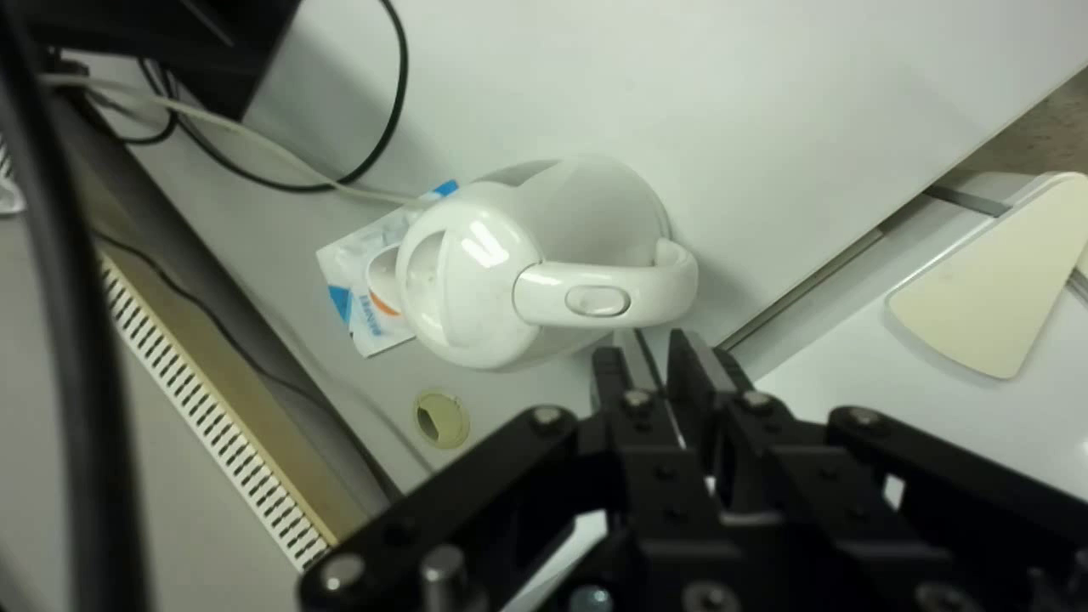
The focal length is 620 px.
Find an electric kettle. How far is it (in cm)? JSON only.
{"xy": [530, 242], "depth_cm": 37.8}
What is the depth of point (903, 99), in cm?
48.2
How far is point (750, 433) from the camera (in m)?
0.120
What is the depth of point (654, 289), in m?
0.378
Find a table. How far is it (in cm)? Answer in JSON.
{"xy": [807, 111], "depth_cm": 50.8}
